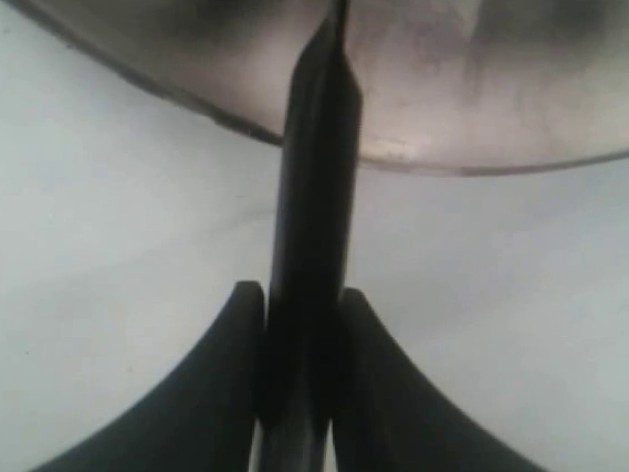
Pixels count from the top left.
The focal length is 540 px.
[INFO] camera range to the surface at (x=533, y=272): 0.189 m
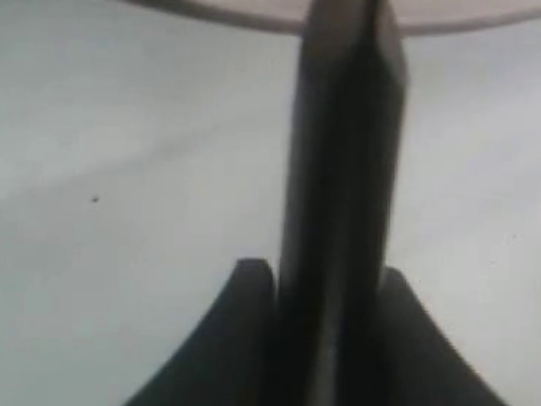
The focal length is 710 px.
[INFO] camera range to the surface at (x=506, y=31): 0.152 m
